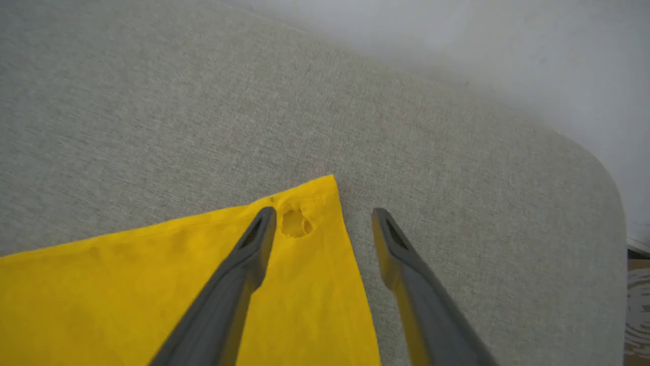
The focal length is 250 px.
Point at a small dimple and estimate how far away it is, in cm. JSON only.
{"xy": [296, 225], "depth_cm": 16.5}
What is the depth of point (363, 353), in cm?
14.9
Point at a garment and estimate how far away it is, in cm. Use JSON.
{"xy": [98, 293], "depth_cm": 13.8}
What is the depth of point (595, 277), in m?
0.20
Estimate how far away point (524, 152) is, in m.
0.23
